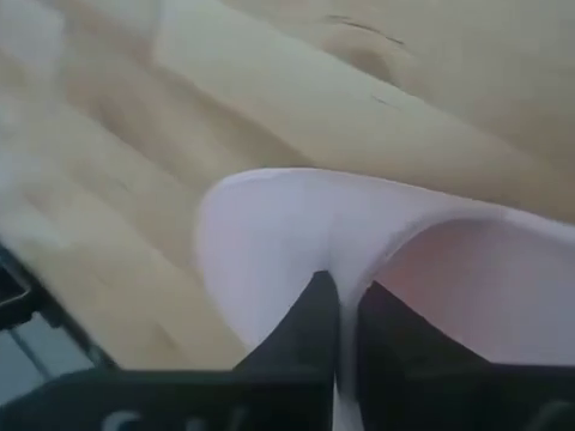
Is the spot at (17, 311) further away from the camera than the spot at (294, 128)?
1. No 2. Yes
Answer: 2.
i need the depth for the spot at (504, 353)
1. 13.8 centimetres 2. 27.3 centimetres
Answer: 1.
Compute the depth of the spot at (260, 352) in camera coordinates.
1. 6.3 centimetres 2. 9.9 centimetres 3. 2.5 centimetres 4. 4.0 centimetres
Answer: 1.
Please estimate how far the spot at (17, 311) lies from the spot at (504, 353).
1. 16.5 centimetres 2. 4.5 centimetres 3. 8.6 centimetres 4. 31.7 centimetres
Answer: 4.
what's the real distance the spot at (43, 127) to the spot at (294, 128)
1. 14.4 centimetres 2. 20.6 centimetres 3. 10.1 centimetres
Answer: 2.
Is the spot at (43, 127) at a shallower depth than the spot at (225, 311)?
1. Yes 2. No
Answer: 2.
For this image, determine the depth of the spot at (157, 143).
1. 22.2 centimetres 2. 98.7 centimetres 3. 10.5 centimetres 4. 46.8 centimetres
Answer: 1.
